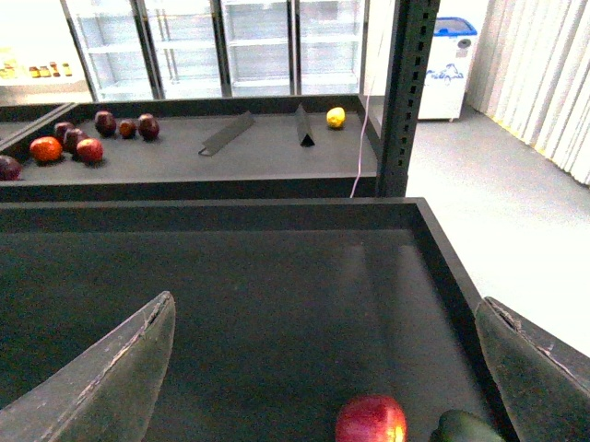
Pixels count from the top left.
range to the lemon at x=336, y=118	135cm
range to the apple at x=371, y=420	41cm
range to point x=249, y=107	151cm
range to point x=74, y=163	117cm
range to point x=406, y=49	65cm
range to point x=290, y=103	151cm
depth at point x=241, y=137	132cm
